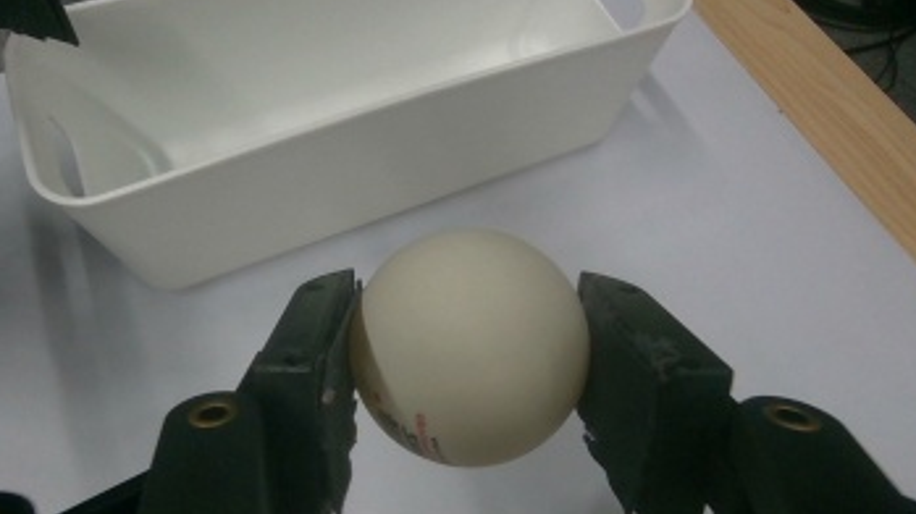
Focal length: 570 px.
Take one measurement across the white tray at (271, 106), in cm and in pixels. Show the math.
Real span ≈ 27.0 cm
Edges: (26, 171), (688, 6)
Span in pixels = √((688 − 26)² + (171 − 6)²) = 682 px
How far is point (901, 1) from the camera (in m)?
1.273
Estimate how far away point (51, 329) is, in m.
0.274
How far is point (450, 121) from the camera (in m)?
0.244
